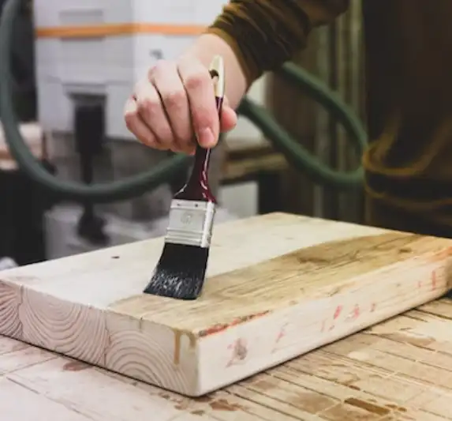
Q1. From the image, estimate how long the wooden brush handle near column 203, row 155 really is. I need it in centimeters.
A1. 11.4 centimetres

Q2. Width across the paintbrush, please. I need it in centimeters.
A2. 3.3 centimetres

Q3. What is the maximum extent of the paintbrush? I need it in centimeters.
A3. 19.6 centimetres

